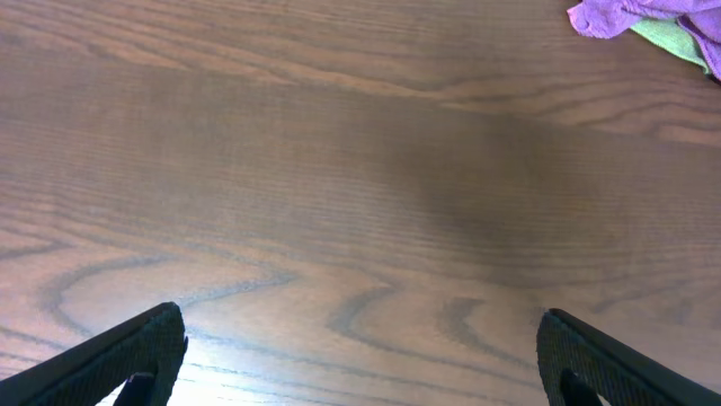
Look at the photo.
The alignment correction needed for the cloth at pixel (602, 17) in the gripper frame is 10.0 inches to the right and 3.5 inches up.
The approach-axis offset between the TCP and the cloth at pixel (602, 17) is 14.0 inches.
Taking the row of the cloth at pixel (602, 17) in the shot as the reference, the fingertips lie below it.
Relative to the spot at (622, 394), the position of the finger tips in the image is higher.
